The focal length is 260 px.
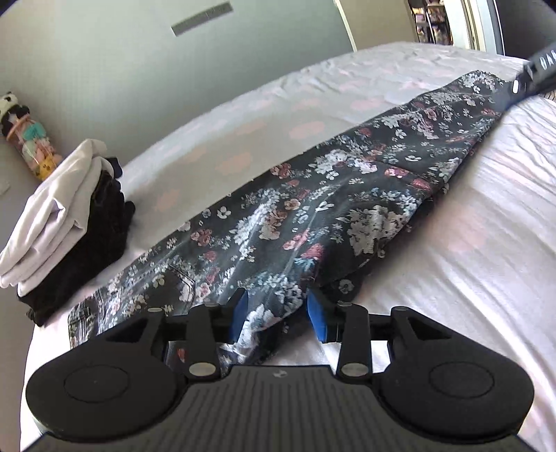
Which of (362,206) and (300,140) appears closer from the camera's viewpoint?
(362,206)

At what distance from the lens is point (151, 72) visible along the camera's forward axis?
1.324 m

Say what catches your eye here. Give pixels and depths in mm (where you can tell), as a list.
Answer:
- dark floral garment [313,209]
- white bed [469,243]: 184 mm

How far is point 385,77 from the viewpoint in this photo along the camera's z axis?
505 millimetres

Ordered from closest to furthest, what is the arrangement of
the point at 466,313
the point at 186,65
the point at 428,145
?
1. the point at 466,313
2. the point at 428,145
3. the point at 186,65

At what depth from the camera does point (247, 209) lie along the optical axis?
32.8 centimetres

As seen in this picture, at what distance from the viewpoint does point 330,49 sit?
1.547 metres

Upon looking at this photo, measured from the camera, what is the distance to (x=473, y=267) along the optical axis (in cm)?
17.1

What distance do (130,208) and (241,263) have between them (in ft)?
1.223

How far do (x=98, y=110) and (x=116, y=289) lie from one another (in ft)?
5.589

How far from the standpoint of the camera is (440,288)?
6.85 inches

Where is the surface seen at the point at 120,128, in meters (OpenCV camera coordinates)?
(-1.076, -0.747, 1.456)

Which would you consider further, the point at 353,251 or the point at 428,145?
the point at 428,145

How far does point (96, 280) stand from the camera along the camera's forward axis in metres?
0.392

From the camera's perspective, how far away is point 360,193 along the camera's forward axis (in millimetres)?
247

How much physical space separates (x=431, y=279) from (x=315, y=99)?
49.4 centimetres

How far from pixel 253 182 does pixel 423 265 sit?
0.806 feet

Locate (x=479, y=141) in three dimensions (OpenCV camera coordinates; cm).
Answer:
(26.7, -12.6, 25.0)
